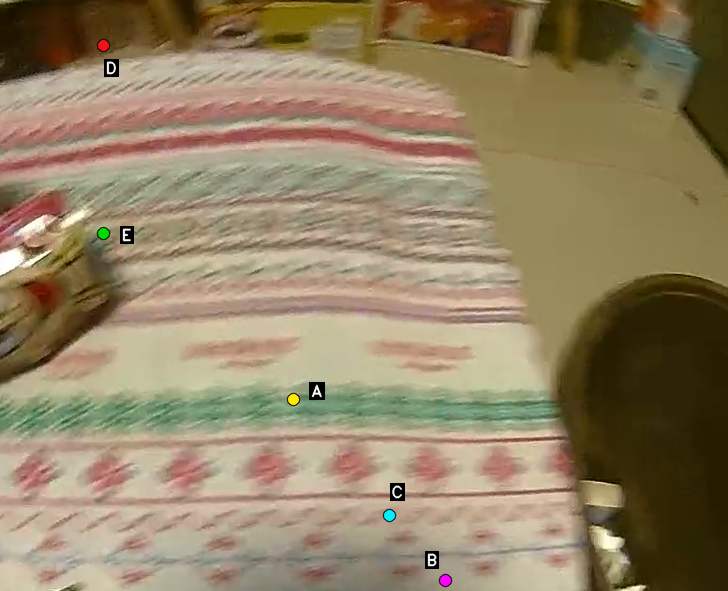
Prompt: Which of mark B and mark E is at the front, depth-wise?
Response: Mark B.

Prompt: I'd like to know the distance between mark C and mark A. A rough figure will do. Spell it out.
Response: Two inches.

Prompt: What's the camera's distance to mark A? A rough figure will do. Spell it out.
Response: Eight inches.

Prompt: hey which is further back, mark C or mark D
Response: Mark D.

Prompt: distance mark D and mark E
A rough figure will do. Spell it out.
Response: Thirty-seven inches.

